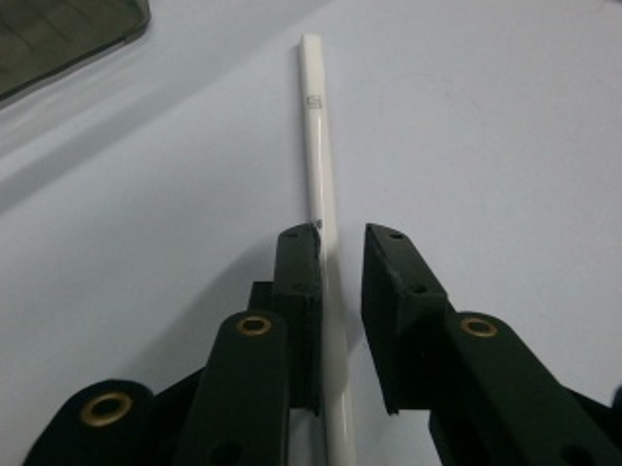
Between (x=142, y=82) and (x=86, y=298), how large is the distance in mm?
74

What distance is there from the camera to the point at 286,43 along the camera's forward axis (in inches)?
6.14

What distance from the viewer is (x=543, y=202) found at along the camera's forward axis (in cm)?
14.4

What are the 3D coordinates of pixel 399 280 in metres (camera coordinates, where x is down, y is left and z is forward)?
(0.009, -0.016, 0.076)

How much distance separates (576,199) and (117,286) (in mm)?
150

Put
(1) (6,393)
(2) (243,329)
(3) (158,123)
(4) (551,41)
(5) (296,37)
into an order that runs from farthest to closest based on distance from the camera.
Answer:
(4) (551,41), (5) (296,37), (3) (158,123), (1) (6,393), (2) (243,329)

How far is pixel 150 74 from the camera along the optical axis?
0.460ft

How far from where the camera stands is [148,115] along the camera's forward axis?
0.133 m

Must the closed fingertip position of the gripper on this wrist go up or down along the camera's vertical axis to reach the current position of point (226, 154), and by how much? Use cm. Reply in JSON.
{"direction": "up", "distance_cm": 3.2}

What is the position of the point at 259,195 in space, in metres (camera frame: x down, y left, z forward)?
(-0.011, 0.016, 0.128)

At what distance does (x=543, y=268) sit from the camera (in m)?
0.133

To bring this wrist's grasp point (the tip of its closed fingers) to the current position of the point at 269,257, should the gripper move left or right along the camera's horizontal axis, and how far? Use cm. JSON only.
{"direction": "left", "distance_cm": 1.9}

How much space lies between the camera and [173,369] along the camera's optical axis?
0.104 m

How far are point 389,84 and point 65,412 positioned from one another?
5.61 inches

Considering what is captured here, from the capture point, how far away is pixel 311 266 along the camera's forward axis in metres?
0.081

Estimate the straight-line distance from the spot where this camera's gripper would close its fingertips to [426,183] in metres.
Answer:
0.047

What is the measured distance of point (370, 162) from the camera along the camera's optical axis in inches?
5.50

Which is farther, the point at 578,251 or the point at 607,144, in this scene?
the point at 607,144

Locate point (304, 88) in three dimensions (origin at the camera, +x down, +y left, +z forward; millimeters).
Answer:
(-50, 2, 146)

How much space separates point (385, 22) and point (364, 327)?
131mm

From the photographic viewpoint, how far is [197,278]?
114 millimetres

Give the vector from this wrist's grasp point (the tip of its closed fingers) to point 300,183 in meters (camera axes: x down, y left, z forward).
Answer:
(-0.023, 0.011, 0.018)

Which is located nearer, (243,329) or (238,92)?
(243,329)

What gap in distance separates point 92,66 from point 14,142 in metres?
0.036

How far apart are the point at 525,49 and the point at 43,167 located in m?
0.186

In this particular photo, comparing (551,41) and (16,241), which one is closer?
(16,241)

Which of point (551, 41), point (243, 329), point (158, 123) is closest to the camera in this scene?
point (243, 329)
